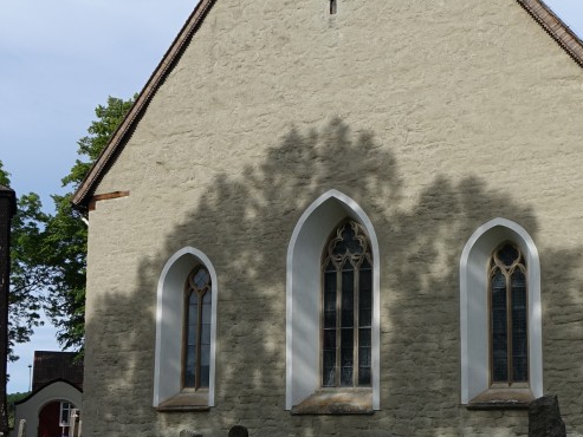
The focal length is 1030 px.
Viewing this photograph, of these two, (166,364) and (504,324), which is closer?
(504,324)

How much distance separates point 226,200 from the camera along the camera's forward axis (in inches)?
907

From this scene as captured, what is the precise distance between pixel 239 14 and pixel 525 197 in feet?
26.9

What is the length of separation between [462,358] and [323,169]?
16.8 ft

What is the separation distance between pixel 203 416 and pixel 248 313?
96.0 inches

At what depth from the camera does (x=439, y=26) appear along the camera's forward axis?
20.7 meters

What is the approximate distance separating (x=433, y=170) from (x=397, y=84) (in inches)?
80.5

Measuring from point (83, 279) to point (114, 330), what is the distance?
60.6 ft

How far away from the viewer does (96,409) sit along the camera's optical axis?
2392cm

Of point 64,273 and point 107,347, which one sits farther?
point 64,273

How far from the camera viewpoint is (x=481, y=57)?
65.9 feet

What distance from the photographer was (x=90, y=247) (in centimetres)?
2522

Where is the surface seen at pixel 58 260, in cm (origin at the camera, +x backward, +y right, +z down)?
(-4210, -916, 167)

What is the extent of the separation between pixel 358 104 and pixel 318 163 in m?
1.51

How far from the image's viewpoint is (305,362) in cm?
2167

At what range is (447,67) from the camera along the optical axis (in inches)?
807

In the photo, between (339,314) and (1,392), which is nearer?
(339,314)

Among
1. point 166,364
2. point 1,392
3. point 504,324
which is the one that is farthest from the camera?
point 1,392

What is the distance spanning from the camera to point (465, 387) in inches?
755

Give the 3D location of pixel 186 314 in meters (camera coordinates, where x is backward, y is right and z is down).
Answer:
(-23.69, -2.35, 2.19)

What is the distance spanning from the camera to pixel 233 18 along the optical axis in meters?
23.6

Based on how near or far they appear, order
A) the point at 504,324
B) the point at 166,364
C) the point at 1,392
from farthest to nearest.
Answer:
the point at 1,392 → the point at 166,364 → the point at 504,324

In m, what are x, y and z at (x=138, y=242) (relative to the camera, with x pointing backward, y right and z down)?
(-24.15, -3.46, 0.56)
